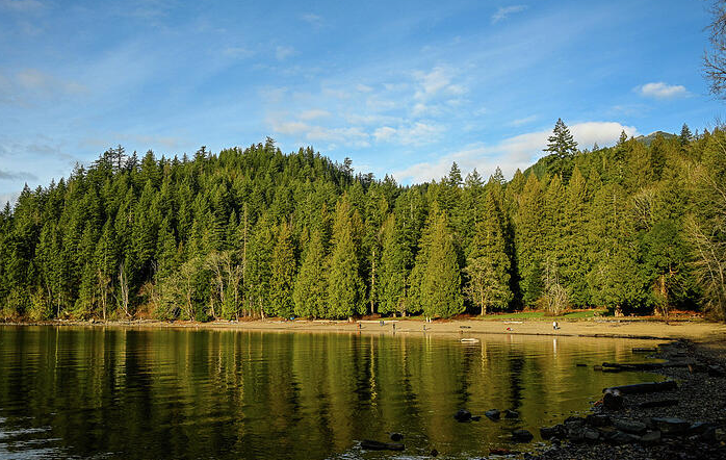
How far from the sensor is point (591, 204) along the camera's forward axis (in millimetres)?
78184

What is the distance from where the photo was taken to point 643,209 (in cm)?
6768

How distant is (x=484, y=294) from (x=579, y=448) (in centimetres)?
6580

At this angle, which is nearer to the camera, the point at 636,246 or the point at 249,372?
the point at 249,372

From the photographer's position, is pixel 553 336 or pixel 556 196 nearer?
pixel 553 336

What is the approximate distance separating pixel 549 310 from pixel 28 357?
64.7 meters

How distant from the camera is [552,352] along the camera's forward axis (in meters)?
39.0

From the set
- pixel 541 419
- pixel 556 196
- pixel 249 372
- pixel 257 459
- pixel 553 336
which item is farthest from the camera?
pixel 556 196

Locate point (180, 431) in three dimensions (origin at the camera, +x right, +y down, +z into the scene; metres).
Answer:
(-5.99, 6.60, 15.46)

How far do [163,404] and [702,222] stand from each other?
54454 millimetres

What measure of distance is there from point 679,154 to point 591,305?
30714 millimetres

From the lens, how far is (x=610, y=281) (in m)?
65.3

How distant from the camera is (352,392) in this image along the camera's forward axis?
22595 millimetres

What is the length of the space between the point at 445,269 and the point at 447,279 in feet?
5.70

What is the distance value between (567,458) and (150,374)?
80.5 ft

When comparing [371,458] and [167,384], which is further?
[167,384]

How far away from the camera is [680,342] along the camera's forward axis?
131 ft

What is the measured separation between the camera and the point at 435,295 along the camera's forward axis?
257 feet

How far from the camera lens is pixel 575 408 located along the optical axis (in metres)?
18.6

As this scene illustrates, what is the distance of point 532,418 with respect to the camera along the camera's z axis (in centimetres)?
1715

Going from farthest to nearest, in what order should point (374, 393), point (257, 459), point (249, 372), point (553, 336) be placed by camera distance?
point (553, 336)
point (249, 372)
point (374, 393)
point (257, 459)

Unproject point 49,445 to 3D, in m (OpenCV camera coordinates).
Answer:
(-9.36, 6.45, 13.81)

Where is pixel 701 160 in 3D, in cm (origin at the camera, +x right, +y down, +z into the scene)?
(4305, -871, 6628)
